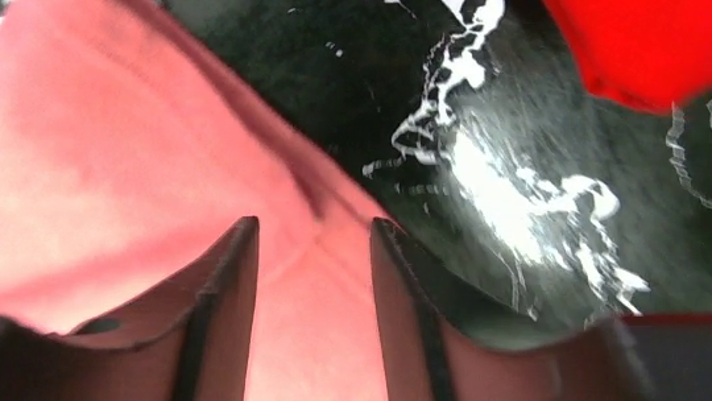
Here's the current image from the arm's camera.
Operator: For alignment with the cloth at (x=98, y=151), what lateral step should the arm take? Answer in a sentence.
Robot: For the fingers to line up with the cloth at (x=98, y=151), the hand should shift 7.0 cm left.
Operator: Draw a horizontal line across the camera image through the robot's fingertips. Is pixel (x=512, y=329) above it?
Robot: No.
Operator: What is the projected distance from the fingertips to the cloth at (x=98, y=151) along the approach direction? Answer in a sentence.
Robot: Along the tool axis, the cloth at (x=98, y=151) sits beyond the tool tip by 3.0 cm.
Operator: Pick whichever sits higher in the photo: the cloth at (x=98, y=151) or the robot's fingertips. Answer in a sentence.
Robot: The cloth at (x=98, y=151) is higher in the photo.
